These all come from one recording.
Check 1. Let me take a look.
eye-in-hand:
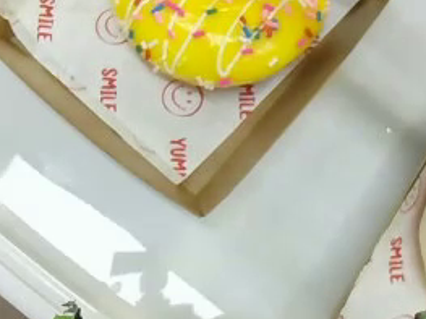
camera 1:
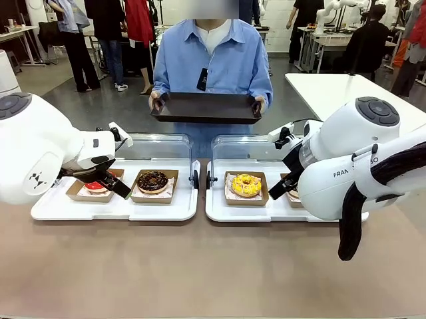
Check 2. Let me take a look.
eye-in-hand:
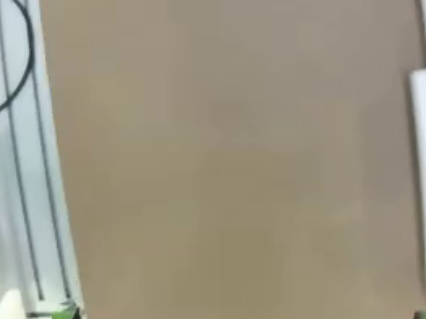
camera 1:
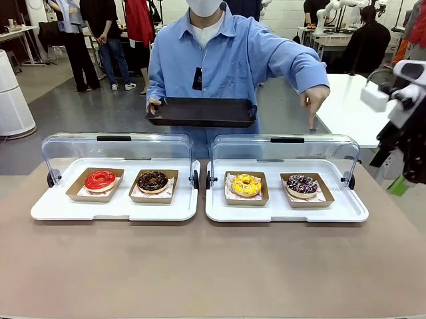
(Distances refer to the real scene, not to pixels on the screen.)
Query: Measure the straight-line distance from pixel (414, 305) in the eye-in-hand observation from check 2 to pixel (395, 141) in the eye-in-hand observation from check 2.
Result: That's roughly 4.6 inches.
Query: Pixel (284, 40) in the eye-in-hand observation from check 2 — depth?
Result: 14.9 inches or so.
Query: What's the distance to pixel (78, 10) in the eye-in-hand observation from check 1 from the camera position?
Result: About 9.7 inches from the camera.
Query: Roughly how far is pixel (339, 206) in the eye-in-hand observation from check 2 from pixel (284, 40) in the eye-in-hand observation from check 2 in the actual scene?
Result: They're about 4.6 inches apart.
